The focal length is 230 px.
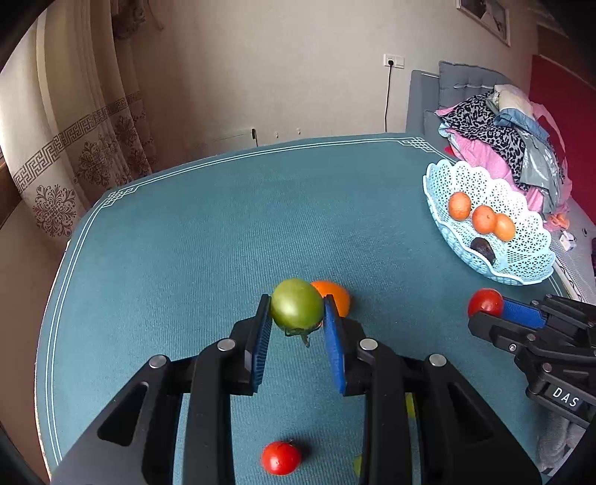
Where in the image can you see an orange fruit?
[336, 297]

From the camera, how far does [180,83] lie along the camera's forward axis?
87.4 centimetres

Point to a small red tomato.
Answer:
(281, 458)

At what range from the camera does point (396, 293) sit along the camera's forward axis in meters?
0.203

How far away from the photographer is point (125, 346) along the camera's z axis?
0.163 metres

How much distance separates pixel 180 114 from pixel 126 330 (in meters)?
1.246

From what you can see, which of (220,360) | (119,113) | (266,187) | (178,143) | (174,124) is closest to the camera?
(220,360)

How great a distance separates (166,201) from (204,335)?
9.21 inches

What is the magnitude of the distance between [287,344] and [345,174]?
26.7 centimetres

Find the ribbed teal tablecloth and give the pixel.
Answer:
(186,243)

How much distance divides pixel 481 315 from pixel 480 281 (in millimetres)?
133

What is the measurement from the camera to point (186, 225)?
0.273m

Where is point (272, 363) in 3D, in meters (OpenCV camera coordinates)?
(-0.018, 0.094, 0.165)

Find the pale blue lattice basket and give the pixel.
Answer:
(521,257)

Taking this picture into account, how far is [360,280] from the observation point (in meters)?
0.215

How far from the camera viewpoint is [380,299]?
0.200 metres

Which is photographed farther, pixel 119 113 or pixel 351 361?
pixel 119 113

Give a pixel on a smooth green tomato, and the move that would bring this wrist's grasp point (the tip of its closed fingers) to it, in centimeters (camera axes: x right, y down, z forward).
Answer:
(297,303), offset (0.1, -0.7, -2.4)

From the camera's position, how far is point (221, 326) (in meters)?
0.187

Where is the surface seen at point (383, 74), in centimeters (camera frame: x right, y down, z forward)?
(58.0, -111.6, 111.5)

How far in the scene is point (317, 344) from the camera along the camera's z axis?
175mm

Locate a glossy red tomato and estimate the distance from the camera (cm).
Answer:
[485,302], 11.0 cm

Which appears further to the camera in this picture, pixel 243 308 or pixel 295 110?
pixel 295 110
